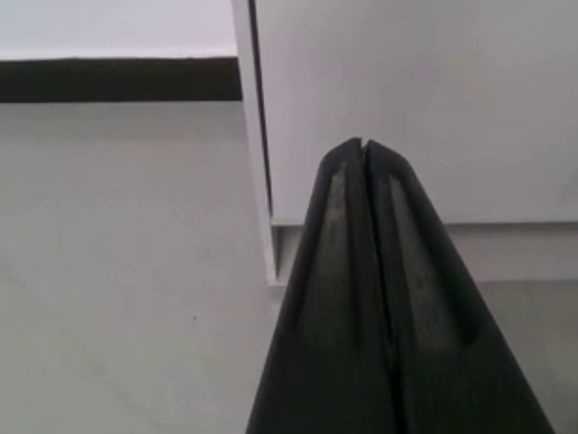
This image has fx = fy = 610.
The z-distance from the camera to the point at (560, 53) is 31.8 cm.
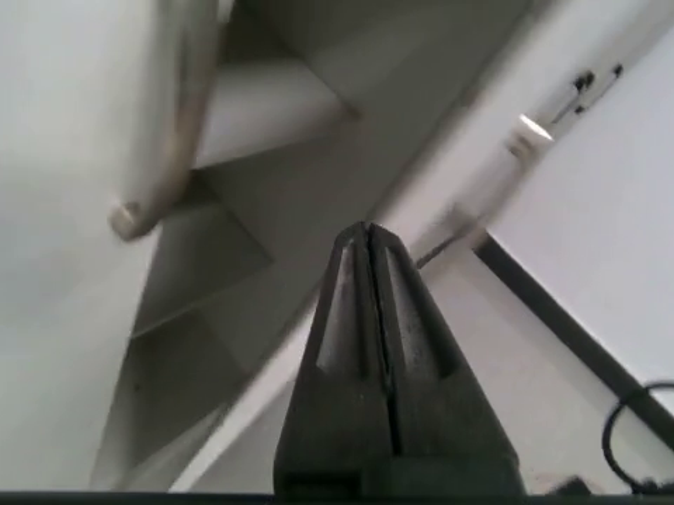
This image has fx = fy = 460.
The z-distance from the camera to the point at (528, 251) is 119.2 cm.
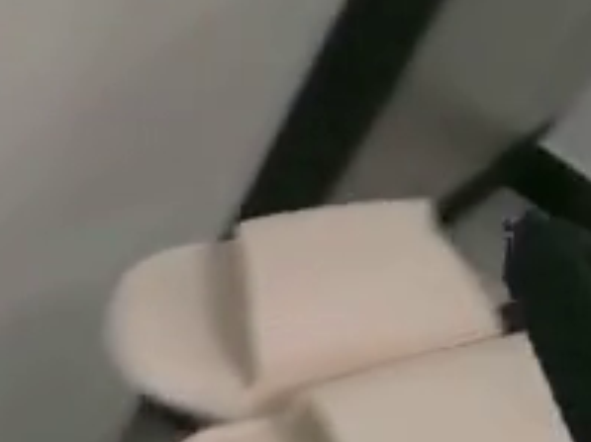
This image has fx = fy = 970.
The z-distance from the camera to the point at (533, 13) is 92.0 cm.
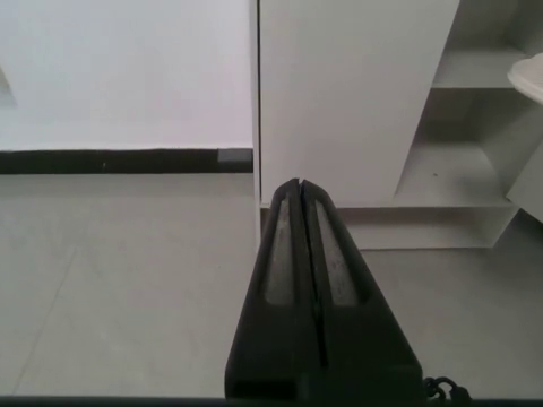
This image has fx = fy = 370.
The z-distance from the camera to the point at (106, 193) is 76.5 cm.
